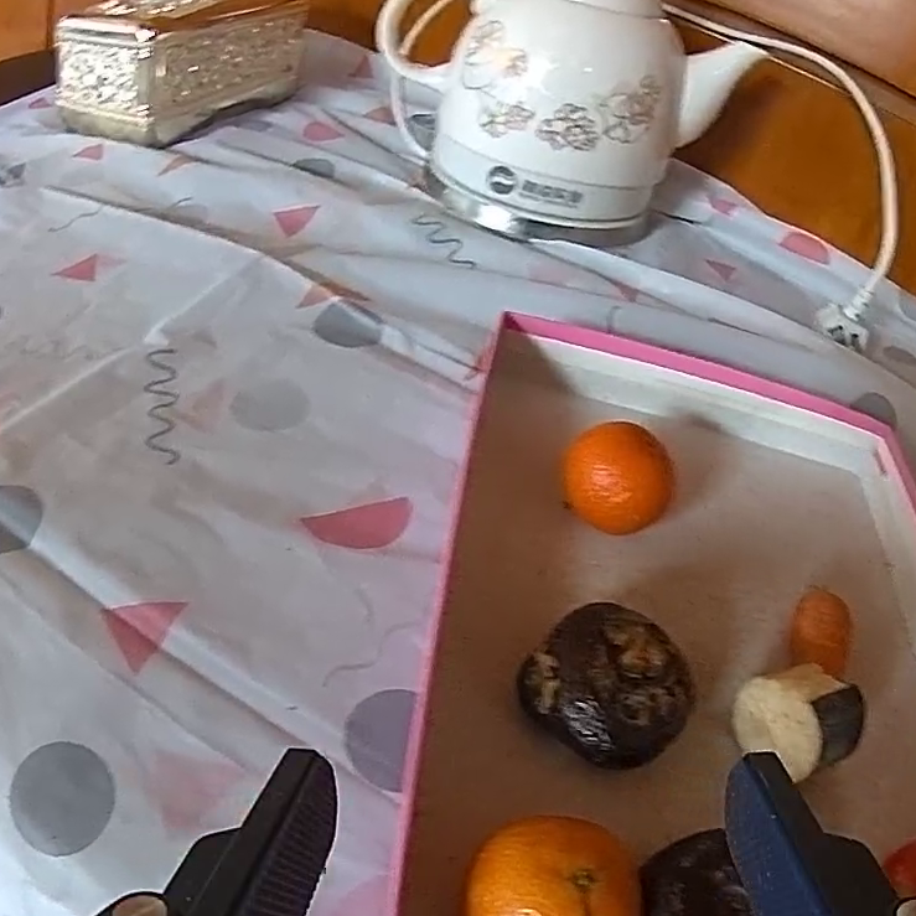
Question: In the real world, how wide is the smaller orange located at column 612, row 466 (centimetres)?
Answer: Maybe 3.7 cm.

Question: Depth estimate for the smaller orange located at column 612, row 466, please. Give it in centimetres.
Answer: 24.8 cm.

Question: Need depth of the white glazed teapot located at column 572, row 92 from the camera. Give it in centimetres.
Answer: About 36.0 cm from the camera.

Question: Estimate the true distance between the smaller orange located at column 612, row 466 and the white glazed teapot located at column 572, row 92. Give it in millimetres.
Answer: Approximately 252 mm.

